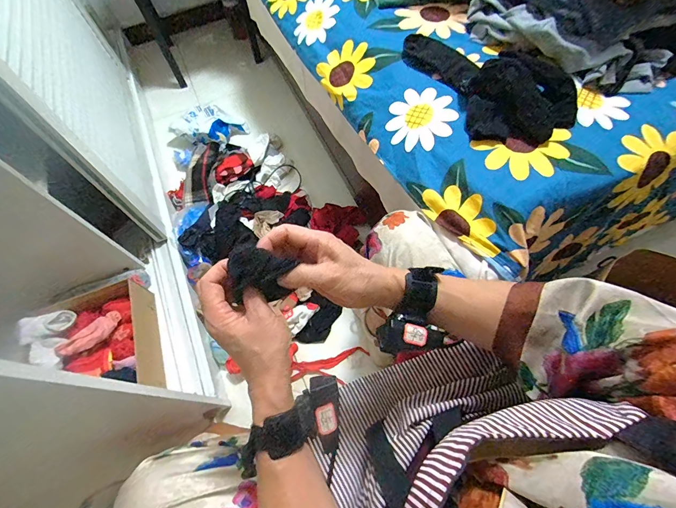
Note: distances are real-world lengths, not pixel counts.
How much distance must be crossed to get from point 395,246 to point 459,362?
0.604ft

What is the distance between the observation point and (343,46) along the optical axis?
74.8cm

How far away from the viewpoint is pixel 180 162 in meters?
1.304

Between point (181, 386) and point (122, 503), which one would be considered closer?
point (122, 503)

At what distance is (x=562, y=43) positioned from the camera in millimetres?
593

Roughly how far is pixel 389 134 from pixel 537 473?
0.559 meters

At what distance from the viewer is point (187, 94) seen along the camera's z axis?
61.27 inches

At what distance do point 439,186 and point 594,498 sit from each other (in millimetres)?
451

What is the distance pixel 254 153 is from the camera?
4.126 feet

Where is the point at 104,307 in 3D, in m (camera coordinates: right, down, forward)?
(-0.599, 0.138, 0.870)

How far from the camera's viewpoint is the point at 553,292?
0.342 m

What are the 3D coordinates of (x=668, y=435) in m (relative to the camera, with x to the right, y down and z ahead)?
(0.200, 0.110, 0.198)

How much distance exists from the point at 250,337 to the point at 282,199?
0.825m

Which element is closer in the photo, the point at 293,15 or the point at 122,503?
the point at 122,503

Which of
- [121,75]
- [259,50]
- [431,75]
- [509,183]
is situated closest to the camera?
[509,183]

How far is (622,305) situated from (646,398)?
0.104 metres

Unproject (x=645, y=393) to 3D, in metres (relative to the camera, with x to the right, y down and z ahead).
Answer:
(0.227, 0.103, 0.242)

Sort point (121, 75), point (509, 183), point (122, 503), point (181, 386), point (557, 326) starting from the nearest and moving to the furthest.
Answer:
1. point (557, 326)
2. point (122, 503)
3. point (509, 183)
4. point (181, 386)
5. point (121, 75)

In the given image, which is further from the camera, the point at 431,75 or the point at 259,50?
the point at 259,50

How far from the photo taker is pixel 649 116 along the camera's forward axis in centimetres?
55.9

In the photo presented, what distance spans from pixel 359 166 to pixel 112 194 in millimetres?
597

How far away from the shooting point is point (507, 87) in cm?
52.7

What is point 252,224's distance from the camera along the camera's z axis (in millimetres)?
1057
